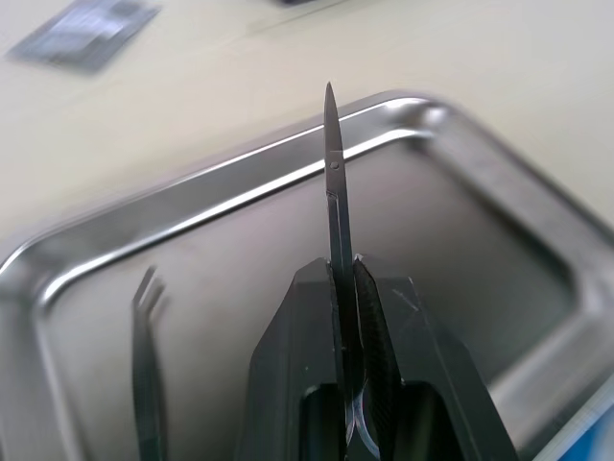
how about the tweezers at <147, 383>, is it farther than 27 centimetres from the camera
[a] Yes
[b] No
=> [b]
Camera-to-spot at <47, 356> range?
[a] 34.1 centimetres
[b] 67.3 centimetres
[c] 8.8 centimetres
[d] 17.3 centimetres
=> [d]
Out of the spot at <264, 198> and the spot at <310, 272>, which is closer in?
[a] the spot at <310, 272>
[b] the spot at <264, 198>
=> [a]
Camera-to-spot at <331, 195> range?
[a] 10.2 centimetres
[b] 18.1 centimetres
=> [a]
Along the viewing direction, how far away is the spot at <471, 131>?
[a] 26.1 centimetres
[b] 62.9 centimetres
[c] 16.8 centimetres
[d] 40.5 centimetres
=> [a]
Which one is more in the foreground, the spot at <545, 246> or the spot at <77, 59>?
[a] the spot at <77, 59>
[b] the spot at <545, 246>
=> [b]
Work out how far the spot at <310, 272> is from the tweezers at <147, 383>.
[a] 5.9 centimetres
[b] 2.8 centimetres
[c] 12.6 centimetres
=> [c]
